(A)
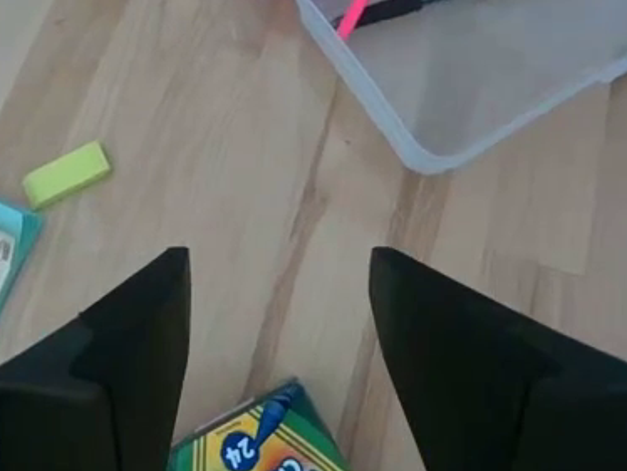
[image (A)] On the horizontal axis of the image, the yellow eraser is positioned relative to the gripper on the left.
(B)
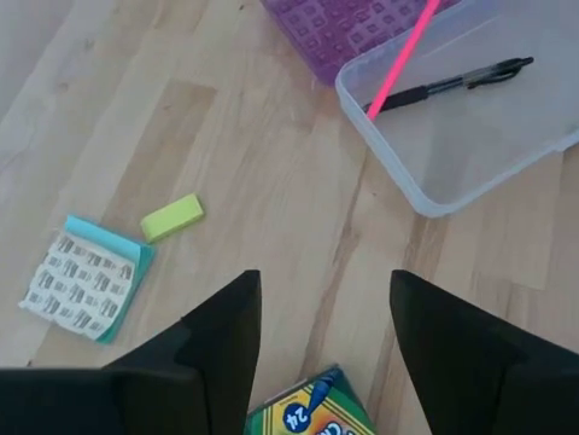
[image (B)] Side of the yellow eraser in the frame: left.
